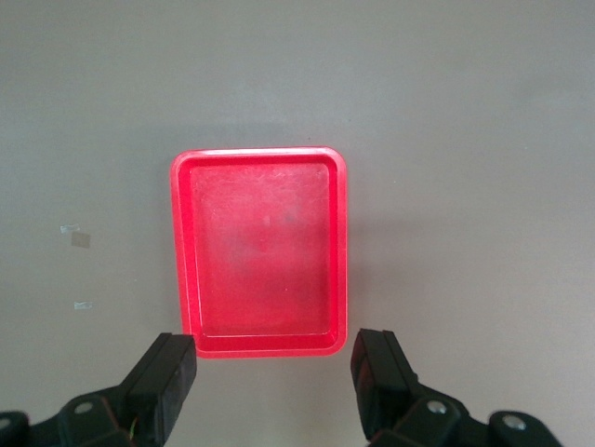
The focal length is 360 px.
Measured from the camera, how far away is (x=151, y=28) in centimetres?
53.1

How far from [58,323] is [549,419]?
877mm

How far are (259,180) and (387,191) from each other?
0.662ft

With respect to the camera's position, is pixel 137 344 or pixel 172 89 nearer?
pixel 172 89

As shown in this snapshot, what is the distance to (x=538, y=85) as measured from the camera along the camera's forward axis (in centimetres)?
54.4

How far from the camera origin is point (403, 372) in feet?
0.615

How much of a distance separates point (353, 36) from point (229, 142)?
0.245 m

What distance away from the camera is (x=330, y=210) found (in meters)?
0.570

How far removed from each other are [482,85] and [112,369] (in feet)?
2.509

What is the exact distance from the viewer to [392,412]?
179 millimetres

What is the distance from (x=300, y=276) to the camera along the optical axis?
1.940ft

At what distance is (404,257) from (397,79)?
0.278 metres

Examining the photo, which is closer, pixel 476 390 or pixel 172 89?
pixel 172 89

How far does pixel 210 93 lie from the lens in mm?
546

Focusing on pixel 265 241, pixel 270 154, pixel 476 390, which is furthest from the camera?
pixel 476 390

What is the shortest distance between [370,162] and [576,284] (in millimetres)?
405

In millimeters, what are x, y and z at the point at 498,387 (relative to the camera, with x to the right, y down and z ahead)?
(350, 287, 628)

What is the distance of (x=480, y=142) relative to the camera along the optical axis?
0.558 meters

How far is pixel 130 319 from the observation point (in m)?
0.605

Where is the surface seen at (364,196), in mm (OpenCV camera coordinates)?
(103, -46, 572)

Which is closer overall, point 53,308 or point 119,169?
point 119,169

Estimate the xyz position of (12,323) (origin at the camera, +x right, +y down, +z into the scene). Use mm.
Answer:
(-487, 167, 604)

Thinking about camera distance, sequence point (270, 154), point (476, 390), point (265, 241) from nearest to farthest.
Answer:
point (270, 154) < point (265, 241) < point (476, 390)
